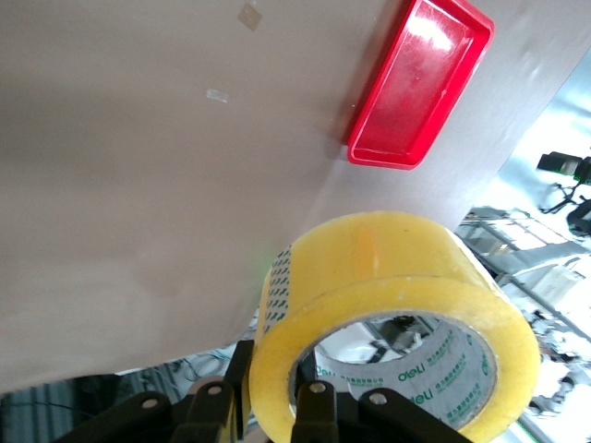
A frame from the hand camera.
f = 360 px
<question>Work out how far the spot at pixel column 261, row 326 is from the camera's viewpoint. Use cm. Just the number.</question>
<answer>13</answer>
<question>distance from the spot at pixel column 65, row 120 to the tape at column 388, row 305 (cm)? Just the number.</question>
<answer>48</answer>
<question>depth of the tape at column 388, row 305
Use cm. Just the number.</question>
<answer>11</answer>
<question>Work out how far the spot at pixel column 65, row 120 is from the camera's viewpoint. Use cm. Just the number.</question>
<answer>44</answer>
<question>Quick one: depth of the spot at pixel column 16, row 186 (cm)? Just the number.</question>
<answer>45</answer>
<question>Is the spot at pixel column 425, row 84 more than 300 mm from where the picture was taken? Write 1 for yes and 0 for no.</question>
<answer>1</answer>
